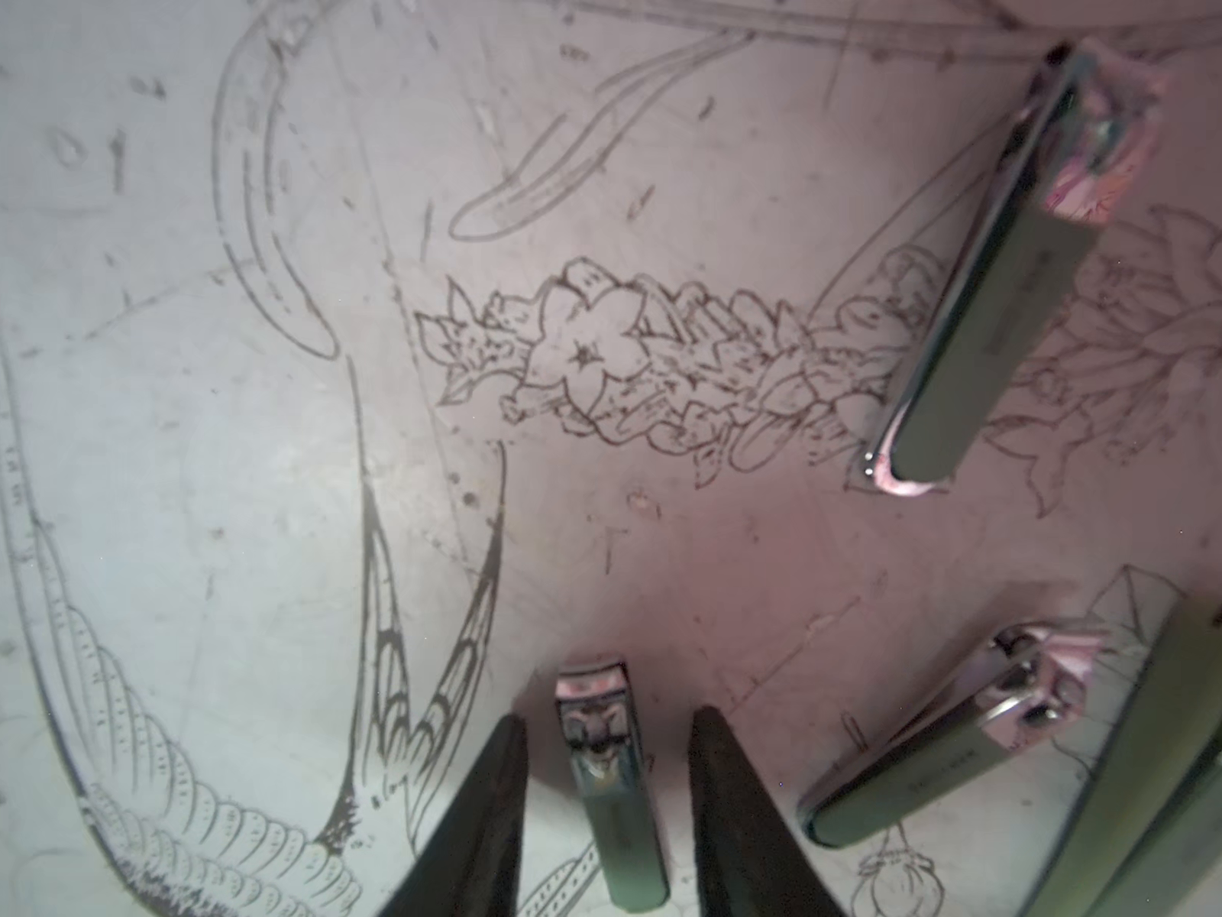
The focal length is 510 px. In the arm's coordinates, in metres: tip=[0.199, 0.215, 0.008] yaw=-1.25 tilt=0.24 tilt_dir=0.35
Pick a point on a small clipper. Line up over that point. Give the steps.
Small clipper: at (596, 701)
Going straight down, the gripper lands at: (611, 740)
Error right in the image ~ -0.002 m
Error up in the image ~ 0.011 m
Image right, in the arm's axes = (cos(yaw), sin(yaw)) = (cos(-1.25), sin(-1.25)) = (0.315, -0.949)
Image up, in the arm's axes = (-sin(yaw), cos(yaw)) = (0.949, 0.315)
Move = error right * image right + error up * image up = -0.002 * (0.315, -0.949) + 0.011 * (0.949, 0.315) = (0.010, 0.005) m
New position = tip + move = (0.199, 0.215) + (0.010, 0.005) = (0.209, 0.220) m
Length of the move = sqrt(0.010**2 + 0.005**2) = 0.011 m
Lined up to begin with (within 0.02 m)? 0.011 < 0.02, so yes
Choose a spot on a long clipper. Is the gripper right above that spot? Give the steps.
Long clipper: at (1085, 131)
Going straight down, the gripper lands at: (611, 740)
Error right in the image ~ 0.057 m
Error up in the image ~ 0.091 m
Image right, in the arm's axes = (cos(yaw), sin(yaw)) = (cos(-1.25), sin(-1.25)) = (0.315, -0.949)
Image up, in the arm's axes = (-sin(yaw), cos(yaw)) = (0.949, 0.315)
Move = error right * image right + error up * image up = 0.057 * (0.315, -0.949) + 0.091 * (0.949, 0.315) = (0.104, -0.025) m
New position = tip + move = (0.199, 0.215) + (0.104, -0.025) = (0.303, 0.190) m
Length of the move = sqrt(0.104**2 + (-0.025)**2) = 0.107 m
Lined up (within 0.02 m)? 0.107 >= 0.02, so no
